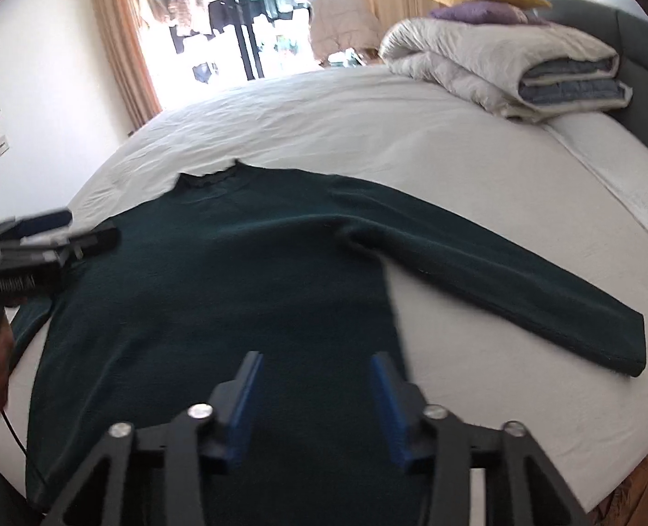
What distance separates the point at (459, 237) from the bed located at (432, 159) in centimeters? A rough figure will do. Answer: 22
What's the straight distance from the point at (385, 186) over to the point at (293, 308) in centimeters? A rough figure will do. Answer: 22
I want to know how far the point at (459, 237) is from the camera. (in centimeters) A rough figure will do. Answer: 29
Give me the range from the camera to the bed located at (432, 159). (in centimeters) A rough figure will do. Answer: 45
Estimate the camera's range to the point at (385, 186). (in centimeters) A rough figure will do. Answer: 37
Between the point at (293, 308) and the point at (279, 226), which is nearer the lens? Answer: point at (293, 308)
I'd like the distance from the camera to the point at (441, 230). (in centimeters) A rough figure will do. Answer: 30
